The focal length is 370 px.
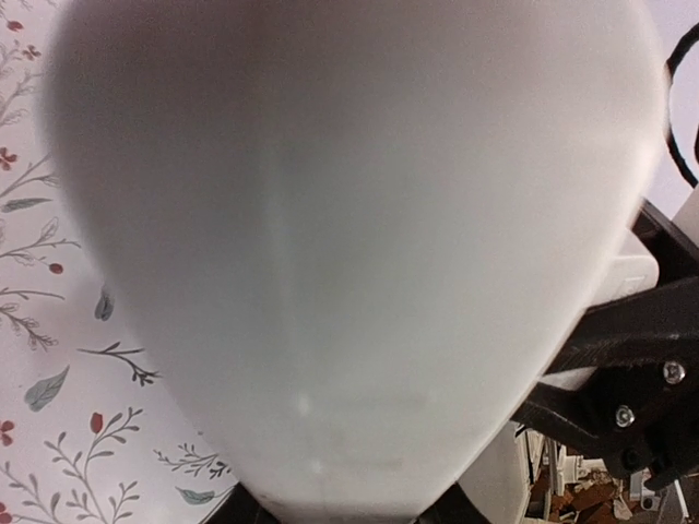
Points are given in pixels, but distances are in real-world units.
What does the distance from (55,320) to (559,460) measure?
1.500m

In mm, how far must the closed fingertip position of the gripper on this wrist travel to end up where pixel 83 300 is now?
163

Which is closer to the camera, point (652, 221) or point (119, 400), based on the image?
point (652, 221)

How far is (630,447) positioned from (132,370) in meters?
0.230

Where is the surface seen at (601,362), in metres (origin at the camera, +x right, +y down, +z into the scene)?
(0.055, 0.023, 0.065)

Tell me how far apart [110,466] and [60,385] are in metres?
0.052

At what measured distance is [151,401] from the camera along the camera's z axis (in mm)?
184

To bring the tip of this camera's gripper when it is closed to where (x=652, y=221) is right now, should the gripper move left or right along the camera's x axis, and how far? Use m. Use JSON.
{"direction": "right", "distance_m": 0.098}

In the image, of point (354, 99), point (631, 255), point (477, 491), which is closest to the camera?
point (354, 99)

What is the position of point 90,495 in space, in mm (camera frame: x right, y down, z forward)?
(-136, 126, 137)

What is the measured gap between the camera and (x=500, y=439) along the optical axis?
0.641m

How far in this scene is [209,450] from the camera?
0.666 feet

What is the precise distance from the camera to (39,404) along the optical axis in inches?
5.22

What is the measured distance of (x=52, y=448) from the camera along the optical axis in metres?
0.131

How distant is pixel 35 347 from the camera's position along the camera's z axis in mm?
139

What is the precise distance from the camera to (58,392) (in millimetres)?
143

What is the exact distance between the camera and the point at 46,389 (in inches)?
5.42

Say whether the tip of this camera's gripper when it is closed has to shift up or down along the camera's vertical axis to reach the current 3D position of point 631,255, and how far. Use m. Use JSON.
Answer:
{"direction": "up", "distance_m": 0.053}

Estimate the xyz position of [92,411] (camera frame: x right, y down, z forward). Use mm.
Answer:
(-135, 82, 154)

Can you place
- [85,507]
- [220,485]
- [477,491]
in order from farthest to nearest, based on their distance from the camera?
[477,491]
[220,485]
[85,507]

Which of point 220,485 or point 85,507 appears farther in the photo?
point 220,485

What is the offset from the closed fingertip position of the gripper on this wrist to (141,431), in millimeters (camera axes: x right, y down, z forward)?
(-116, 46, 81)

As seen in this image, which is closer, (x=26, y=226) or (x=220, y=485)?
(x=26, y=226)

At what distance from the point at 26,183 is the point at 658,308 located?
263 millimetres

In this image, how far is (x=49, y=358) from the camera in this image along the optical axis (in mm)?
144

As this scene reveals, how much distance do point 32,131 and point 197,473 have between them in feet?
0.744
